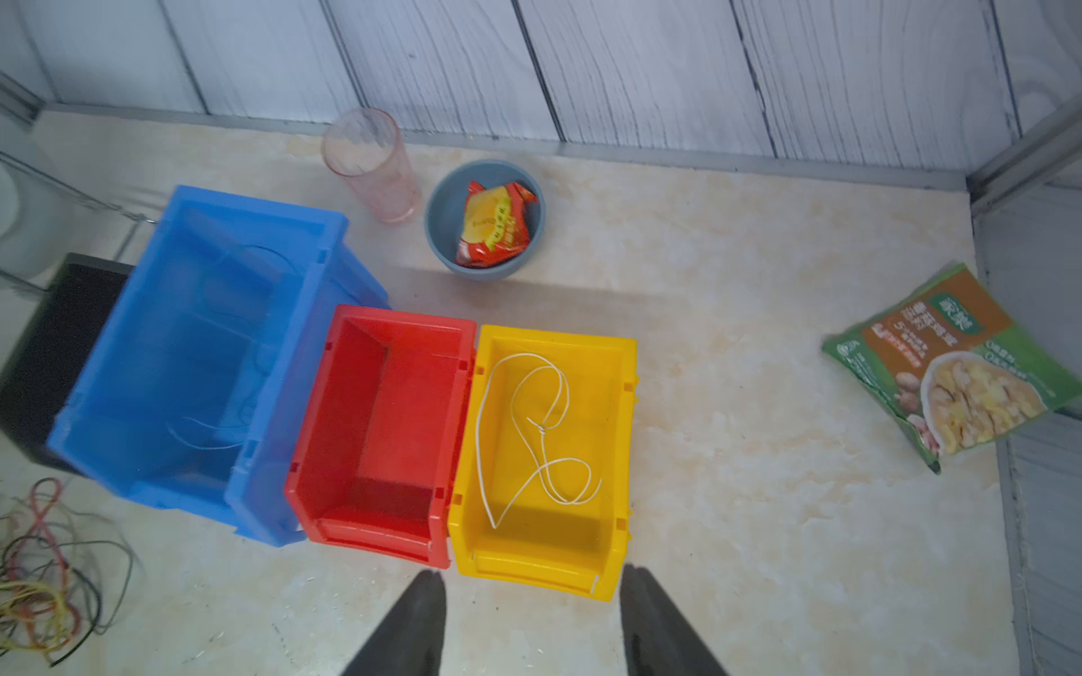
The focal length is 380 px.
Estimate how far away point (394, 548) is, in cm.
30.3
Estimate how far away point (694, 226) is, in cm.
38.6
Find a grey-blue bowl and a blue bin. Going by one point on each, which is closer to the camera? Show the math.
Grey-blue bowl: pixel (493, 172), depth ~ 38.1 cm
Blue bin: pixel (182, 416), depth ~ 33.0 cm
Depths: 33.0 < 38.1
Answer: blue bin
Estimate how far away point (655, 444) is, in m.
0.336
